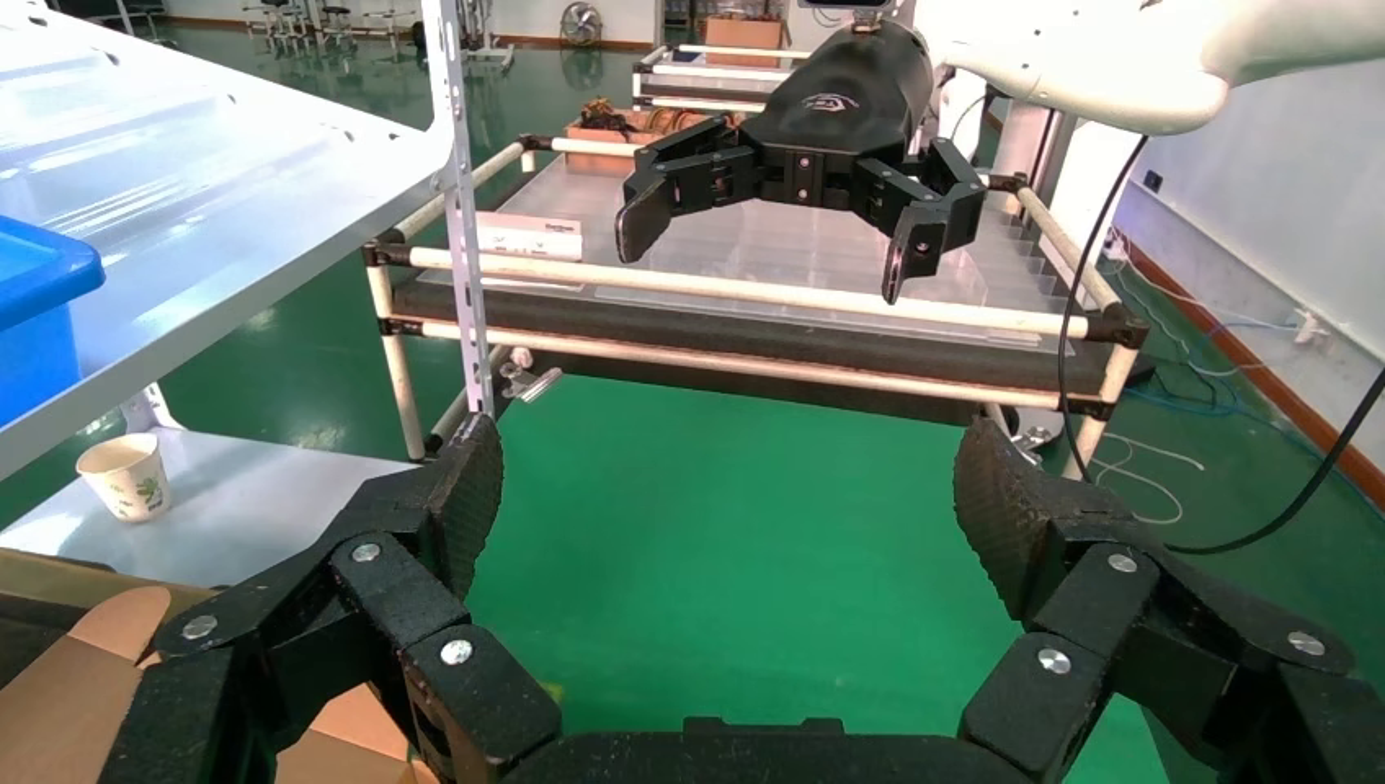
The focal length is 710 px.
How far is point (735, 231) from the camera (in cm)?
122.5
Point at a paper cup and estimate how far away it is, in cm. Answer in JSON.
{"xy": [123, 464], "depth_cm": 76.5}
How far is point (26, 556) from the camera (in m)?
0.614
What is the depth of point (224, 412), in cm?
206.3
